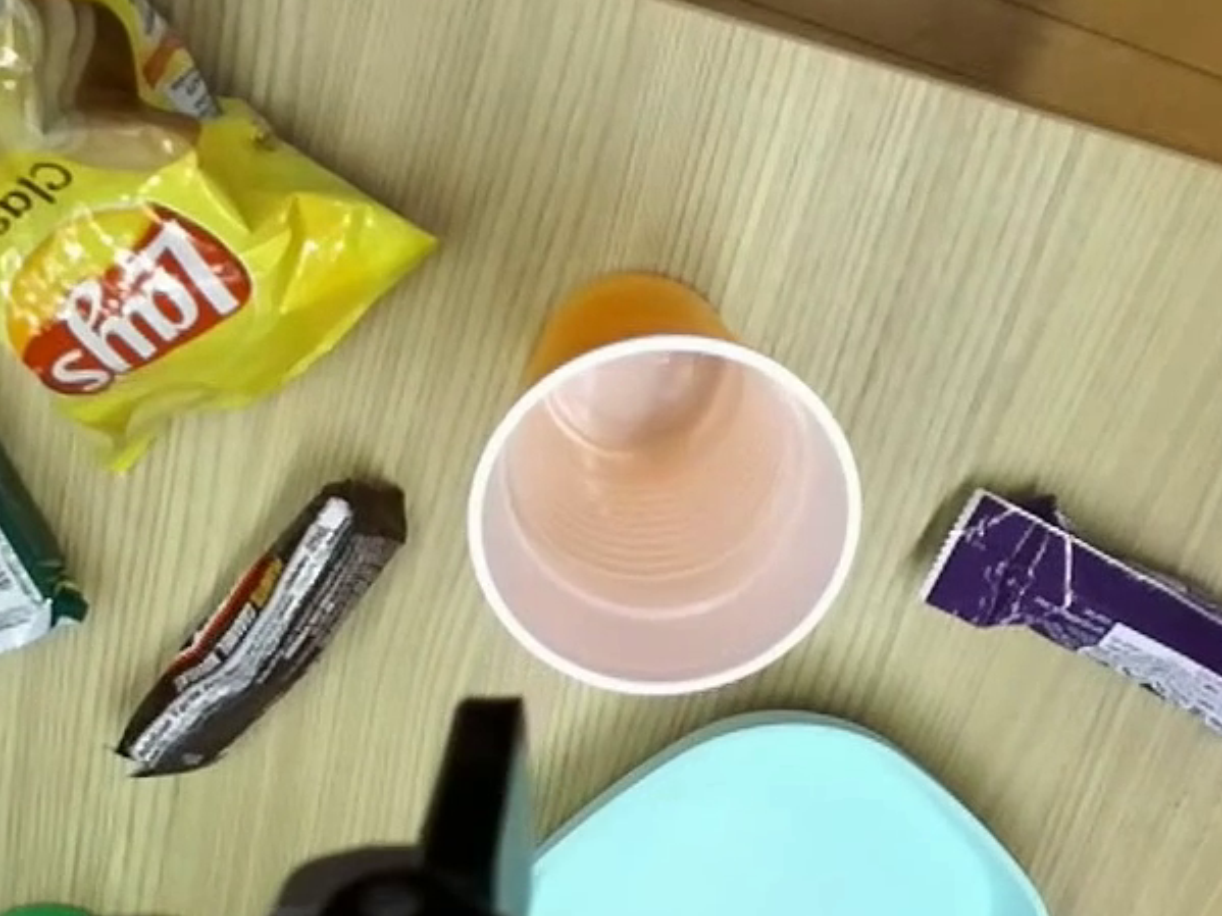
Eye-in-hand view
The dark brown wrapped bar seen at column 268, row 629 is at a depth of 46 cm.
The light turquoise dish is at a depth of 54 cm.
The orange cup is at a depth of 43 cm.
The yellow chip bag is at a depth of 36 cm.
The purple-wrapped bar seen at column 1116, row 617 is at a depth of 48 cm.
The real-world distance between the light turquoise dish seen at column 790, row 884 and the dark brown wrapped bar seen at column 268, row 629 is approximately 21 cm.
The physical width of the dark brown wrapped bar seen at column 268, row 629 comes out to 3 cm.
